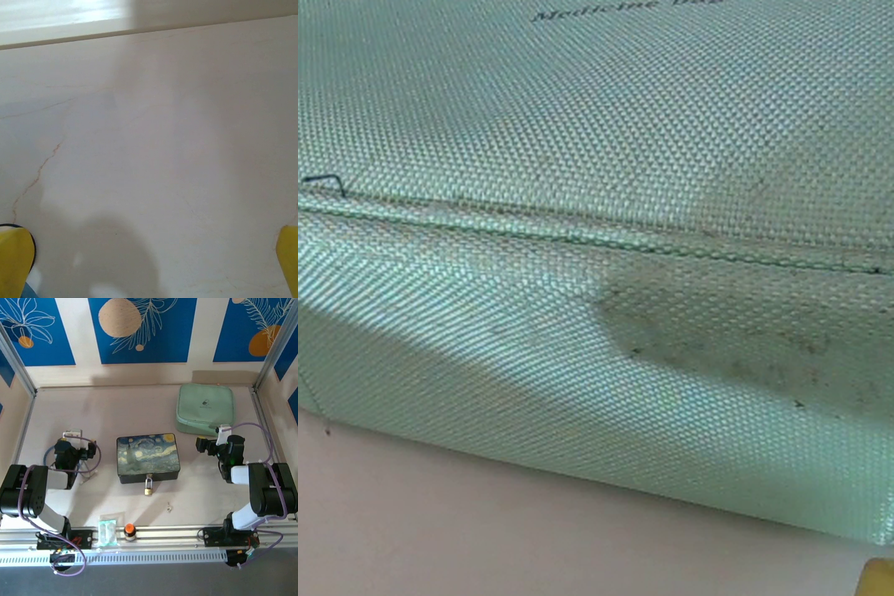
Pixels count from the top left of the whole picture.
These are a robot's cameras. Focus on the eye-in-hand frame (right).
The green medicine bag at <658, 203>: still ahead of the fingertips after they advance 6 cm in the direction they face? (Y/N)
N

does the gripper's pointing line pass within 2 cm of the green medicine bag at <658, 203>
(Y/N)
N

